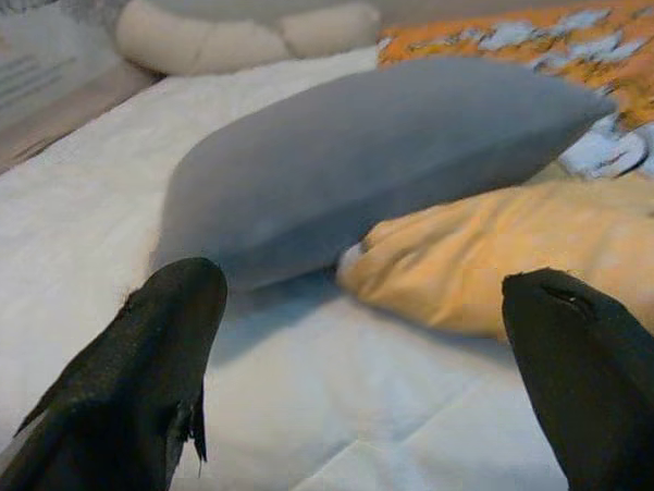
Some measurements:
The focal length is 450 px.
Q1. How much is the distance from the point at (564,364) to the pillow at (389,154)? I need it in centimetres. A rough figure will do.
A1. 31 centimetres

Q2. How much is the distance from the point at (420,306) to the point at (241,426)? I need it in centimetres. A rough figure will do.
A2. 17 centimetres

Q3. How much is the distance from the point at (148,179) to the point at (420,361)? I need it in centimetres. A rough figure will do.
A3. 57 centimetres

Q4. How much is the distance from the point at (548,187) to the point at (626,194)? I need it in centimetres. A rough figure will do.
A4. 6 centimetres

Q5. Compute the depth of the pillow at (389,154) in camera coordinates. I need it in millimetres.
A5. 373 millimetres

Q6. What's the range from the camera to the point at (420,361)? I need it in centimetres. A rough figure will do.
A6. 35 centimetres

